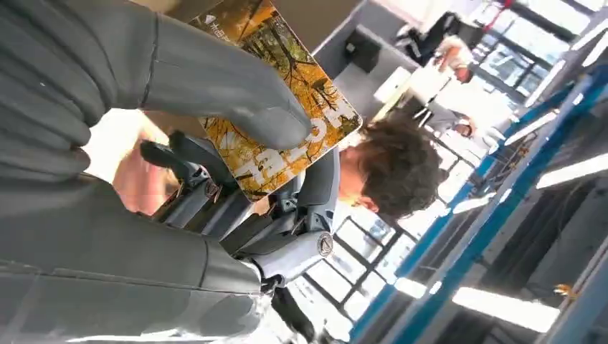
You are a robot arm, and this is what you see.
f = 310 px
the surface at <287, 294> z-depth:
195.3 centimetres
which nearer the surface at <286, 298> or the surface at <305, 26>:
the surface at <305, 26>
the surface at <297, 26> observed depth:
34.6 centimetres
